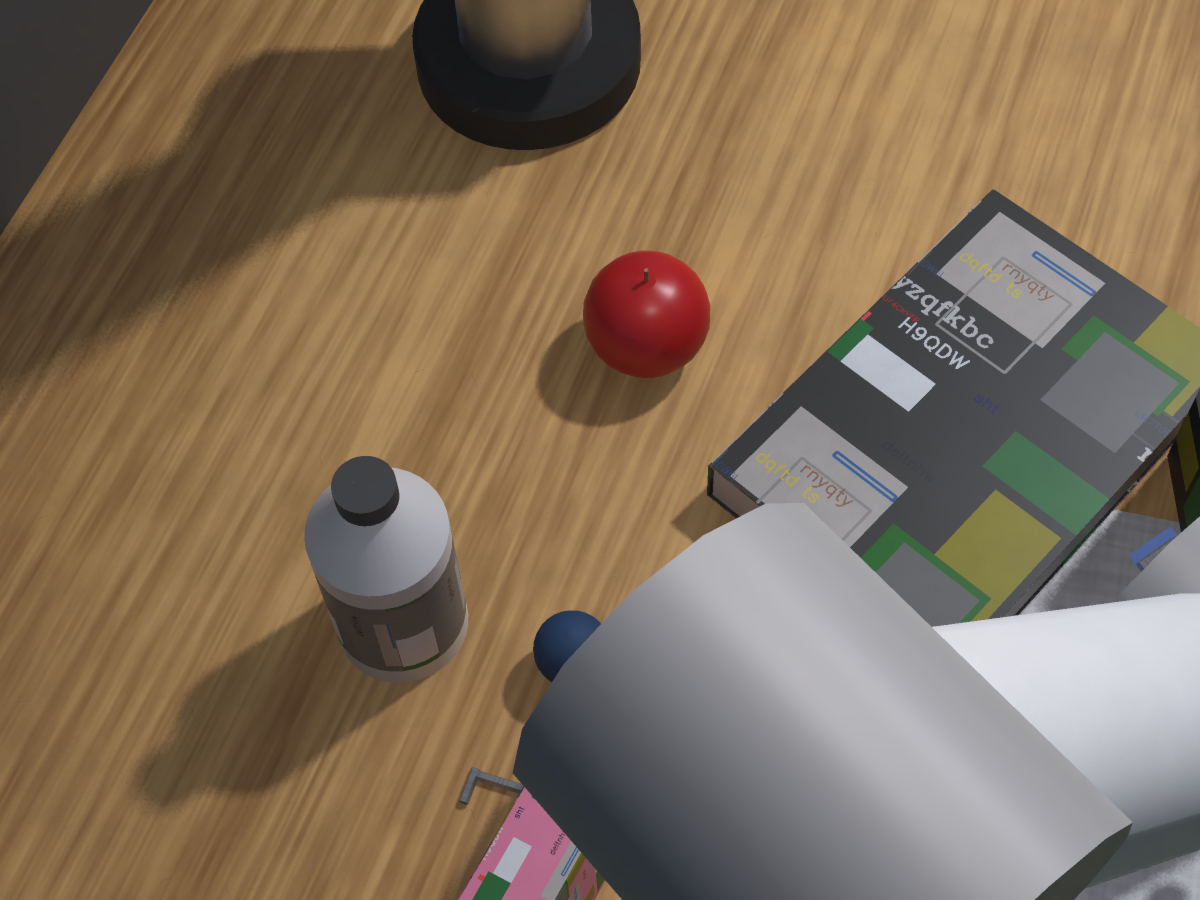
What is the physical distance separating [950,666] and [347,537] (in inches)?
18.16

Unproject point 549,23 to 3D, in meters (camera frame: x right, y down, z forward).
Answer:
(-0.029, -0.248, 1.090)

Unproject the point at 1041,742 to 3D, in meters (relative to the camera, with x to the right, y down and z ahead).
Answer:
(0.107, 0.071, 0.454)

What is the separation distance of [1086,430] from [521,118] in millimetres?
377

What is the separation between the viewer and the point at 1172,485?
1.018 meters

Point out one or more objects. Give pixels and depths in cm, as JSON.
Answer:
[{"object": "hex key", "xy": [486, 779], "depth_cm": 94.3}, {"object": "bottle", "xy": [387, 570], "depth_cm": 87.8}]

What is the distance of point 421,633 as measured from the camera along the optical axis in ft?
3.055

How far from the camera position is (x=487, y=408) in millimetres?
1055

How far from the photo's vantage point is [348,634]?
937 millimetres

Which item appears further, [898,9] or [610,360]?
[898,9]

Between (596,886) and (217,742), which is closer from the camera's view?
(596,886)

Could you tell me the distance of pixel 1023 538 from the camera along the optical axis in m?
0.967

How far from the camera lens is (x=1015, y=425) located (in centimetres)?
100.0

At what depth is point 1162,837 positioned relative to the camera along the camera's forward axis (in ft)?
1.753

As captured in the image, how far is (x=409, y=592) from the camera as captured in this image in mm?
889

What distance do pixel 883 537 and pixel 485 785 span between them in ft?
0.788

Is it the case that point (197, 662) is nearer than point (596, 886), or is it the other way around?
point (596, 886)

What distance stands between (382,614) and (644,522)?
0.178 meters
